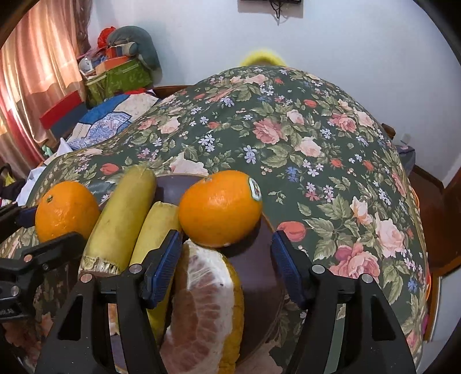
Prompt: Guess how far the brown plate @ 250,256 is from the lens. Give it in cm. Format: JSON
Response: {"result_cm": 12.8}

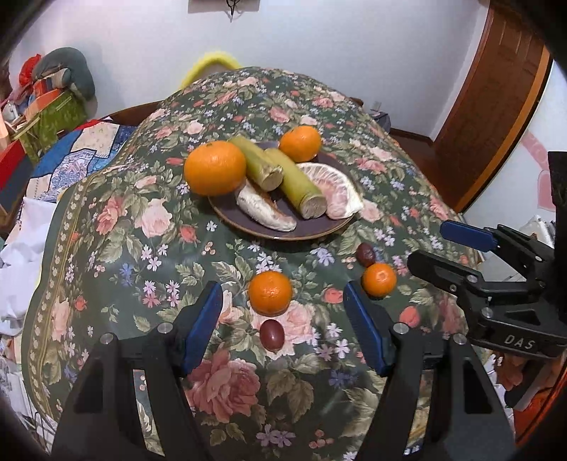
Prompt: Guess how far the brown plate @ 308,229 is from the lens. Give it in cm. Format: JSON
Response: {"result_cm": 23.0}

